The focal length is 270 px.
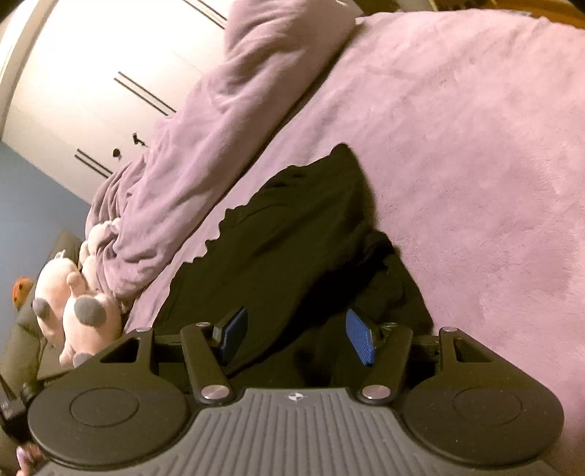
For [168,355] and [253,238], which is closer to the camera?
[168,355]

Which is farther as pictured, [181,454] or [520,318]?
[520,318]

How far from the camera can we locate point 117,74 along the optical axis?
145.0 cm

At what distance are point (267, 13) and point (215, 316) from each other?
508mm

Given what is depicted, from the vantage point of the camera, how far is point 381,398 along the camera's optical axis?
54 millimetres

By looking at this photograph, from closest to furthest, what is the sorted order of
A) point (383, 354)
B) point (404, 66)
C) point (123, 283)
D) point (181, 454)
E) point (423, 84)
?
1. point (181, 454)
2. point (383, 354)
3. point (423, 84)
4. point (404, 66)
5. point (123, 283)

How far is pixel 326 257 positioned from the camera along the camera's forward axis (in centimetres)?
17.7

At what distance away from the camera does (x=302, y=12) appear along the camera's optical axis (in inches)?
13.98

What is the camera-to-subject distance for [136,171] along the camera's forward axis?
2.639 feet

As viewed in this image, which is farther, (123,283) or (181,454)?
(123,283)

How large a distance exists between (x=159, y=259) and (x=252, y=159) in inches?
12.80

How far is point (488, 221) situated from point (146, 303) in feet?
2.198

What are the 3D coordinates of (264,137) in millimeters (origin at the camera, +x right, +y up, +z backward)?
(-56, 200, -461)

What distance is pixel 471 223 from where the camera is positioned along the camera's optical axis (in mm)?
130

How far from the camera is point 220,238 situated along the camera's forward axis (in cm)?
38.1

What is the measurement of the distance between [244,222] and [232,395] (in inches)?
11.44

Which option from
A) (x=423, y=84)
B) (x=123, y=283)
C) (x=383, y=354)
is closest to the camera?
(x=383, y=354)

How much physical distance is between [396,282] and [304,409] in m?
0.113

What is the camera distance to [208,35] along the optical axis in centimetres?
146.1

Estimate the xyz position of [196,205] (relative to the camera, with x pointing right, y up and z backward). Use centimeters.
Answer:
(-19.4, 8.3, -50.7)

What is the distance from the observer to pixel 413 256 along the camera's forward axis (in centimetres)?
15.6

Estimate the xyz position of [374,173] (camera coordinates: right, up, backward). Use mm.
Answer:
(67, 64, -220)
